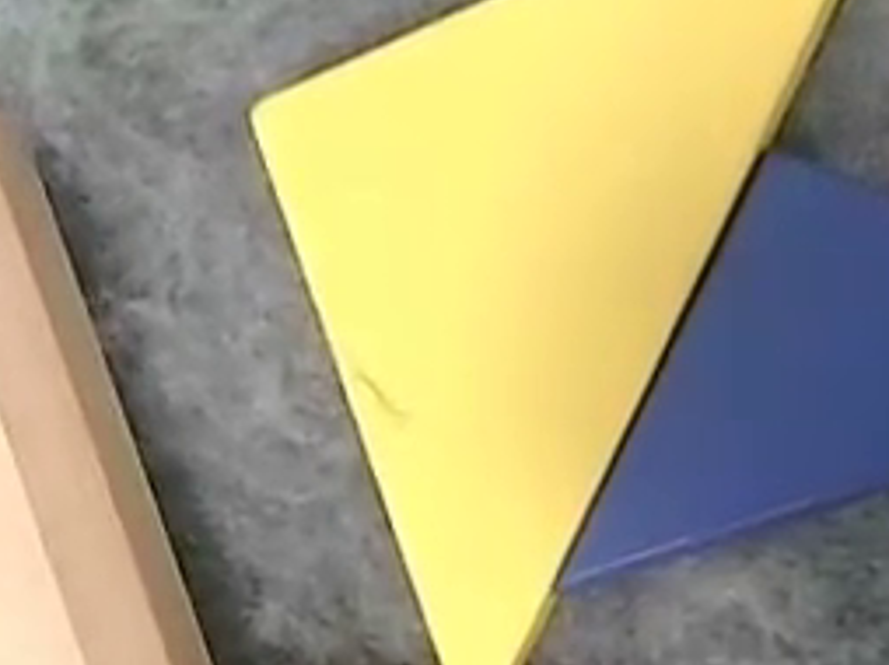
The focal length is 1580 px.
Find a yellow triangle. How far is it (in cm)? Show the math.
Location: (512, 180)
Edges: (287, 88), (695, 281)
Size in the image = √((695 - 287)² + (281 - 88)²) = 451 px
Real size ≈ 4.7 cm
Depth = focal length × real size / size in the image = 1580 × 4.7 / 451 = 16.5 cm
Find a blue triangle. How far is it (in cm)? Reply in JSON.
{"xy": [862, 351], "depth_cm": 14.8}
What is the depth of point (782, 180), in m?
0.150
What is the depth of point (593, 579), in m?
0.159
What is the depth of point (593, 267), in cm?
15.5
